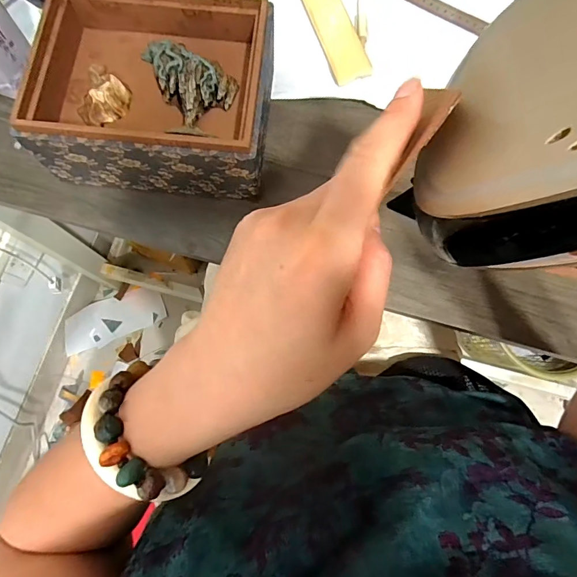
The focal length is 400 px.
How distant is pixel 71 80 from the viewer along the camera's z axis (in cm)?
39.4

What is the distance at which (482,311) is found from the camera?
41.1 centimetres

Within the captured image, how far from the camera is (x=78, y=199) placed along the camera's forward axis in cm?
41.7

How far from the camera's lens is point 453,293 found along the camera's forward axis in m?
0.413

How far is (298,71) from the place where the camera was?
1.515 ft

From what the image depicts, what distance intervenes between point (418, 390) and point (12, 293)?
2.622 feet

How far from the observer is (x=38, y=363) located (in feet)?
3.127

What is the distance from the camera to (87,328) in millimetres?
1073

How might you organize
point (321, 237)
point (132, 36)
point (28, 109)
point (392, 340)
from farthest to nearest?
point (392, 340), point (132, 36), point (28, 109), point (321, 237)

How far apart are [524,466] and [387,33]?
1.532 ft

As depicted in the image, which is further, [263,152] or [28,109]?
[263,152]

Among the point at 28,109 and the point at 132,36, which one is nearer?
the point at 28,109

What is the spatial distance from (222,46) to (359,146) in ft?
1.124

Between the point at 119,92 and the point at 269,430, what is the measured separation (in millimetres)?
342

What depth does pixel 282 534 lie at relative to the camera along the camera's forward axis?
205 mm

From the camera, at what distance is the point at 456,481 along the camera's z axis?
24.0cm

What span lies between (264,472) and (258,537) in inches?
1.94

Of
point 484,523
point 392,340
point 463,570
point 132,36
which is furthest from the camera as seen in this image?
point 392,340

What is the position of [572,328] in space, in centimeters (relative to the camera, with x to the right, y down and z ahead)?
(29.0, 4.0, 41.4)

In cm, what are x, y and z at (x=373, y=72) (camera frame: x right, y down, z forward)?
(9.8, -25.0, 45.3)

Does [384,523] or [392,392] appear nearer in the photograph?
[384,523]

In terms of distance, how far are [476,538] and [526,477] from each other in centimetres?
5.6

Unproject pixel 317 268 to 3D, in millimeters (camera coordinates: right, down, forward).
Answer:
(10, -7, 142)
